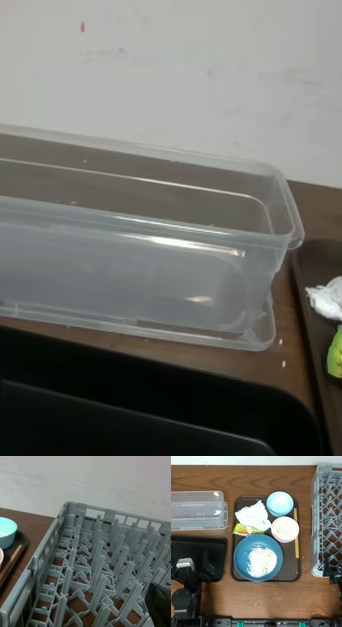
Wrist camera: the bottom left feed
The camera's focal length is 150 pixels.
The rack at (121, 565) on the left side of the tool? Return a boolean.
Answer:
false
The rack at (121, 565): how far in front of the fingers, along the direction the hand points? Answer in a sentence.
Answer:
The forward offset of the rack at (121, 565) from the gripper's fingertips along the approach axis is 23.2 centimeters.
